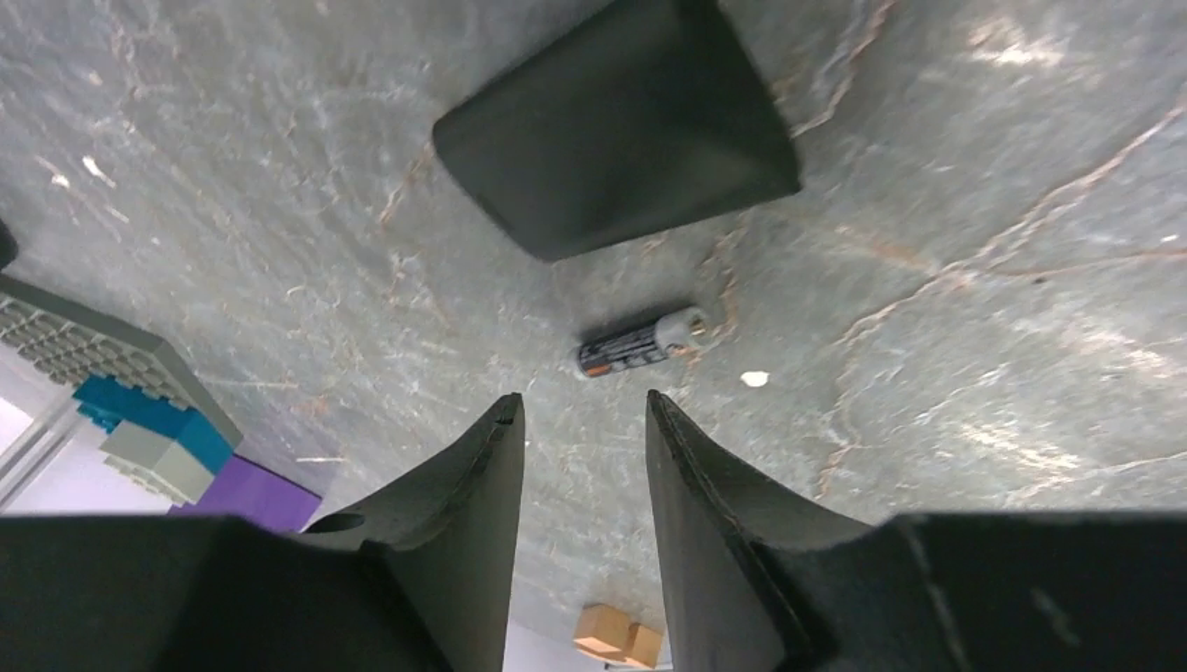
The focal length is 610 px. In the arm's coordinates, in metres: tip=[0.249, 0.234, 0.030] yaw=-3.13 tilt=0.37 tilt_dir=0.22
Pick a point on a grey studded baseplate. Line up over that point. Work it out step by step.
Grey studded baseplate: pixel (80, 343)
Spot straight below the gripper: (603, 363)
Gap right in the image ≈ -0.276 m
Gap up in the image ≈ -0.117 m, after correcting for the viewing angle (in raw pixels, the point is above the landing spot)
Image right, in the arm's axes = (cos(yaw), sin(yaw)) = (cos(-3.13), sin(-3.13)) = (-1.000, -0.012)
Image up, in the arm's axes = (-sin(yaw), cos(yaw)) = (0.012, -1.000)
Move = gap right * image right + gap up * image up = -0.276 * (-1.000, -0.012) + (-0.117) * (0.012, -1.000) = (0.275, 0.120) m
New position = tip + move = (0.249, 0.234) + (0.275, 0.120) = (0.524, 0.354) m
Length of the move = sqrt(0.275^2 + 0.120^2) = 0.300 m
Lined up to begin with (within 0.02 m)? 0.300 >= 0.02, so no
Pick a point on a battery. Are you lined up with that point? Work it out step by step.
Battery: pixel (673, 336)
Spot straight below the gripper: (603, 363)
Gap right in the image ≈ 0.016 m
Gap up in the image ≈ 0.018 m
Image right, in the arm's axes = (cos(yaw), sin(yaw)) = (cos(-3.13), sin(-3.13)) = (-1.000, -0.012)
Image up, in the arm's axes = (-sin(yaw), cos(yaw)) = (0.012, -1.000)
Move = gap right * image right + gap up * image up = 0.016 * (-1.000, -0.012) + 0.018 * (0.012, -1.000) = (-0.016, -0.018) m
New position = tip + move = (0.249, 0.234) + (-0.016, -0.018) = (0.233, 0.216) m
Length of the move = sqrt((-0.016)^2 + (-0.018)^2) = 0.024 m
Lined up (within 0.02 m)? 0.024 >= 0.02, so no
